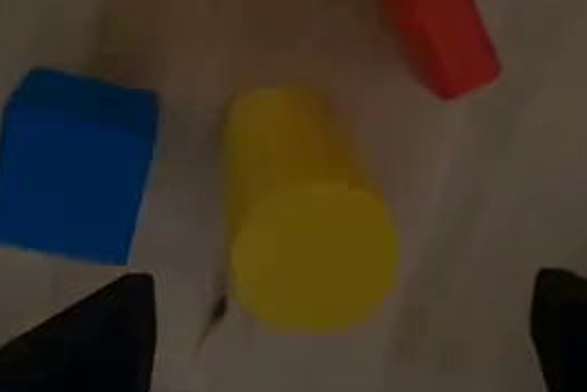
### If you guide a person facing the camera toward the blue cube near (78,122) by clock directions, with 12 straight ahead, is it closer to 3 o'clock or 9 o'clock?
3 o'clock

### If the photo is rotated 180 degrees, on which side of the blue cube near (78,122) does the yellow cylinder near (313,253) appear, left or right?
left

